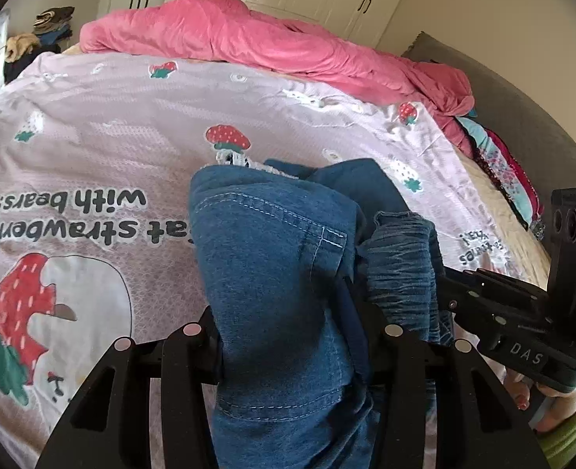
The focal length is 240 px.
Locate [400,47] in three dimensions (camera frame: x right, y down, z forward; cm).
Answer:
(120.4, -199.0, 179.7)

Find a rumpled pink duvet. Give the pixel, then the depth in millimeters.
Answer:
(253, 42), 497 millimeters

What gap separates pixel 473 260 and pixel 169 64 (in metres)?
0.643

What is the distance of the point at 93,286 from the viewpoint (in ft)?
0.417

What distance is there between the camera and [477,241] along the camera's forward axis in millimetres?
339

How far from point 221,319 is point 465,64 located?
7.077 ft

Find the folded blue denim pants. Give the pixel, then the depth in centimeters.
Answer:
(273,250), 10.8 centimeters

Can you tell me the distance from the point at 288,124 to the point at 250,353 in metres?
0.351

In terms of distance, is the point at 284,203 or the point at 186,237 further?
the point at 186,237

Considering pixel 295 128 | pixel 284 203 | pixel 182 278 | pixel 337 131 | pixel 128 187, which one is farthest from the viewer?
pixel 337 131

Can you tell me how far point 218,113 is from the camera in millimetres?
306

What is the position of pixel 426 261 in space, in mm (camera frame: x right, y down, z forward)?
(71, 14, 110)

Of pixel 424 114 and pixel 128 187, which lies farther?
pixel 424 114

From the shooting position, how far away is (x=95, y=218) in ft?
0.498

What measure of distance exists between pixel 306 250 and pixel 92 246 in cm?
16.2

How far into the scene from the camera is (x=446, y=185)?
16.61 inches

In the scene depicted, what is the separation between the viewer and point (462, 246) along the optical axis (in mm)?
310

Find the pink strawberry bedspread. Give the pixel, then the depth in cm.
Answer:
[96, 141], 19.1 cm

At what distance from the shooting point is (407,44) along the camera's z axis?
1675 millimetres

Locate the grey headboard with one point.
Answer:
[508,105]

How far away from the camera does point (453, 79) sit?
0.844 m
